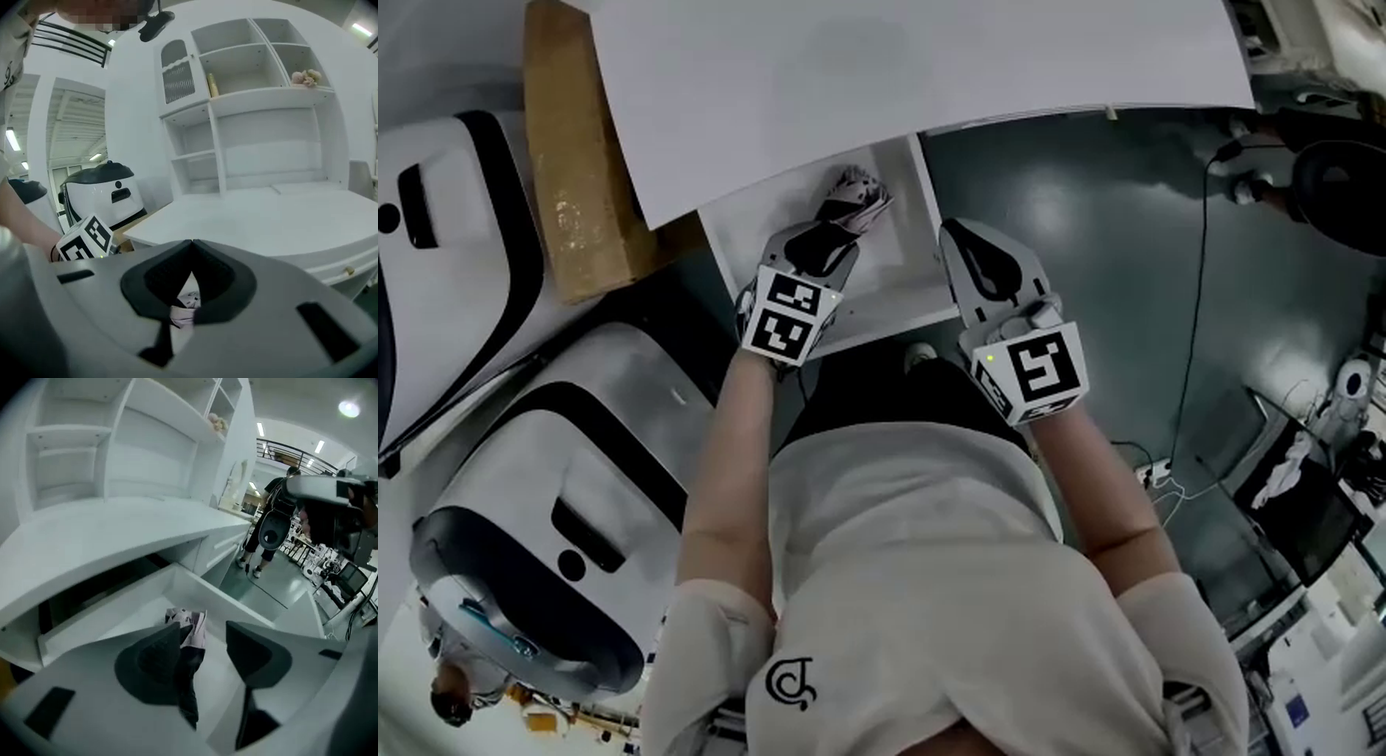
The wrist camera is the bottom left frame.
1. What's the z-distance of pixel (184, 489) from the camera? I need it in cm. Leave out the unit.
79.7
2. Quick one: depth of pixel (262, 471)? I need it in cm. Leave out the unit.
239.9
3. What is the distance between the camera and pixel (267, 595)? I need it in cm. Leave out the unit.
112.3
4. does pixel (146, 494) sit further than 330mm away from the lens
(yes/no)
Yes.
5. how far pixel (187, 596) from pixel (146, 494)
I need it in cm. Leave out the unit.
64.8
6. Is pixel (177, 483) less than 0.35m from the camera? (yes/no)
No.
